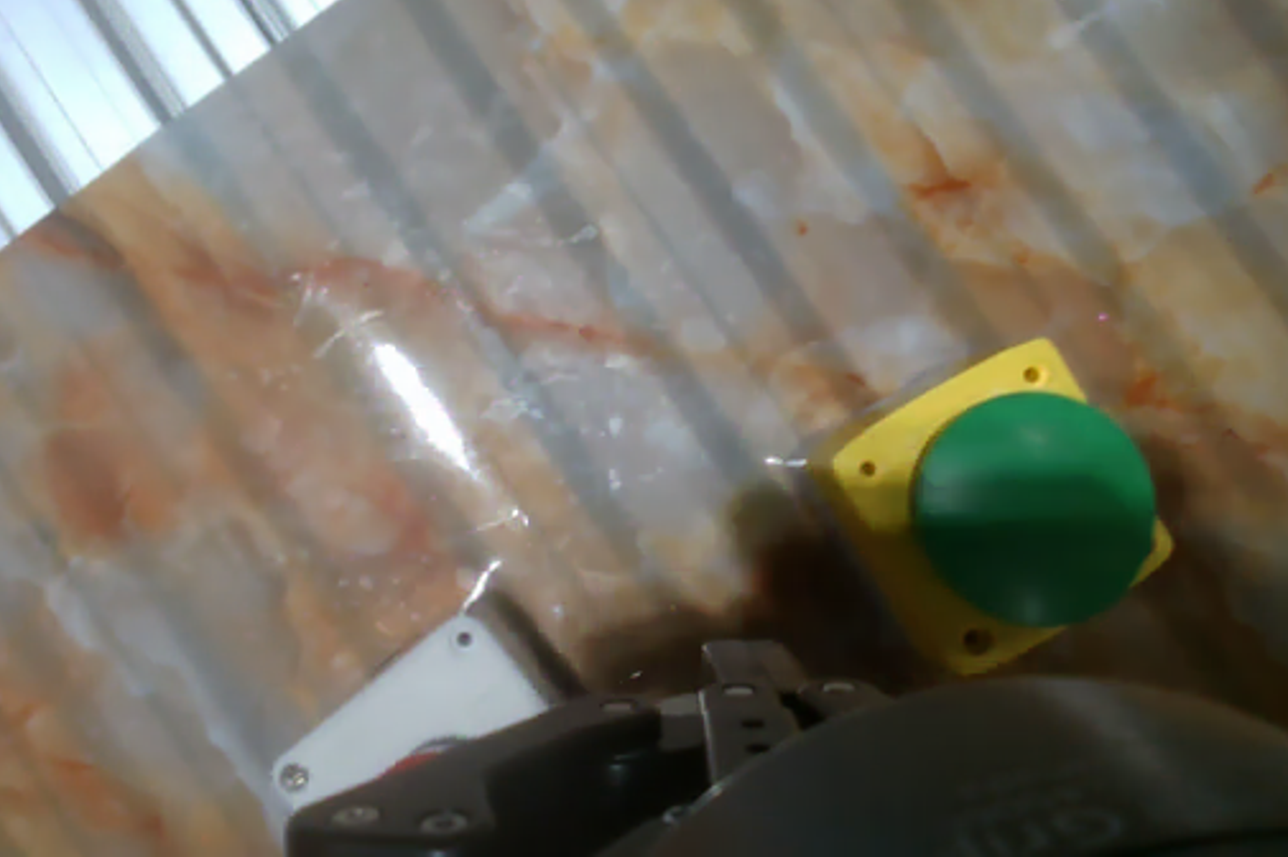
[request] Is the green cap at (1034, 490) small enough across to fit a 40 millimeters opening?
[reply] no
